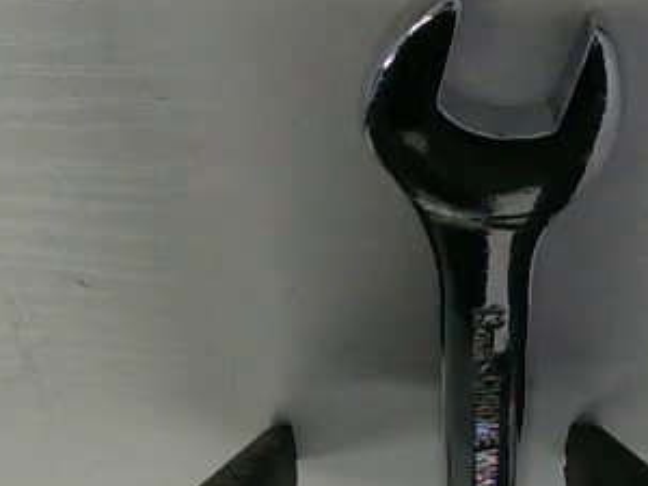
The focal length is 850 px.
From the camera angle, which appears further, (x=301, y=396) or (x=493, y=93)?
(x=301, y=396)

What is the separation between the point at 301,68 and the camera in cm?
9.7

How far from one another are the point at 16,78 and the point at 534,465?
4.03 inches

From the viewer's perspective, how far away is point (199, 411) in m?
0.14

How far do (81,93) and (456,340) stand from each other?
5.8cm

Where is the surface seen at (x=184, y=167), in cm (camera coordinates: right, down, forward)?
(-1.7, -0.9, 10.8)

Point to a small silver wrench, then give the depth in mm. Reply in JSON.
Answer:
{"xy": [484, 329], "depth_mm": 118}

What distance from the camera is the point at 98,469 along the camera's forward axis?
158 mm

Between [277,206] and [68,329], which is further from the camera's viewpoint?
[68,329]

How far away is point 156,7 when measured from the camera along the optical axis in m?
0.09

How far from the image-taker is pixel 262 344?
0.13 m

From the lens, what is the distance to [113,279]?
123mm

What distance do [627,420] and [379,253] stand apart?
5.5 cm

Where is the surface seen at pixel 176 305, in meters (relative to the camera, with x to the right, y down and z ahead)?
(-0.021, 0.009, 0.125)

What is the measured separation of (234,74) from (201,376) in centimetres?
5.6

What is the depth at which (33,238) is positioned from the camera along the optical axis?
0.12m

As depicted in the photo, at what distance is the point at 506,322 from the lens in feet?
0.38
